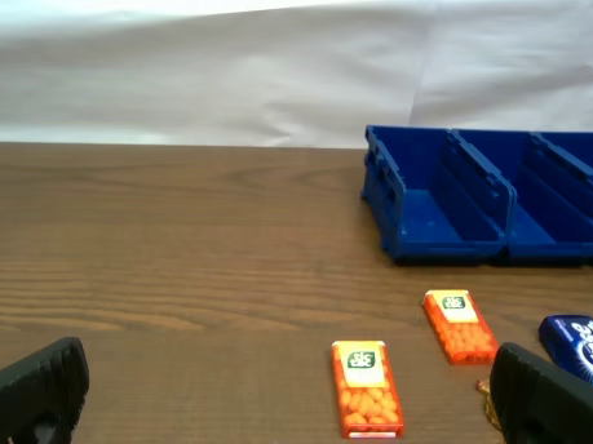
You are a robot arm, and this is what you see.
forward gap from the fingertips along the approach axis to the orange box at x=364, y=385 ... 130 millimeters
the blue pack left-right relation to gripper ... right
fingertip advance needed to reach the blue pack ... 154 millimeters
TCP lateral offset to the orange box at x=364, y=385 ... 48 millimeters right
